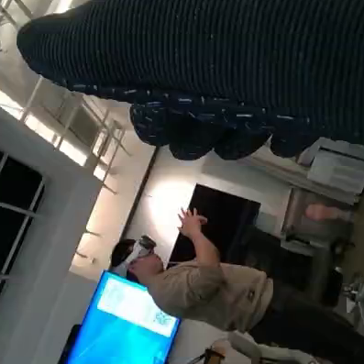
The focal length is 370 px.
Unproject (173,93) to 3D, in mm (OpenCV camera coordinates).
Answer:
(-2, -22, 93)

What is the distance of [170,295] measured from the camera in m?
1.515

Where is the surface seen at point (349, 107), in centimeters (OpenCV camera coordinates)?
(3.5, -1.5, 7.6)

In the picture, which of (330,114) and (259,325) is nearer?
(330,114)

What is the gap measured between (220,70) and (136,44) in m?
0.023

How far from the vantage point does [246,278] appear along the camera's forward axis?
1539mm

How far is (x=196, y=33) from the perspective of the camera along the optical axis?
0.085m

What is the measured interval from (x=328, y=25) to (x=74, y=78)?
0.062m

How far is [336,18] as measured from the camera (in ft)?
0.245

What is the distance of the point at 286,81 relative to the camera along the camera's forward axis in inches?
3.18

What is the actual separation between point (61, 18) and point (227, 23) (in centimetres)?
4.7

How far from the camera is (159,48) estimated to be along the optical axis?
9.0 cm

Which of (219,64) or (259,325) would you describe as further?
(259,325)

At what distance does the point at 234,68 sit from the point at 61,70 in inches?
1.81

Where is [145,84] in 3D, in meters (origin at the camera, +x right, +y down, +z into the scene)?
(-0.009, -0.025, 0.095)

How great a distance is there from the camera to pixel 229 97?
88 mm

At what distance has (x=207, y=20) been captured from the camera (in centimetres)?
8.4

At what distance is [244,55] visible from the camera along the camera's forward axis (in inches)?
3.24

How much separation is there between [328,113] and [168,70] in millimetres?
39

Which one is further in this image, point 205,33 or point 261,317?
point 261,317
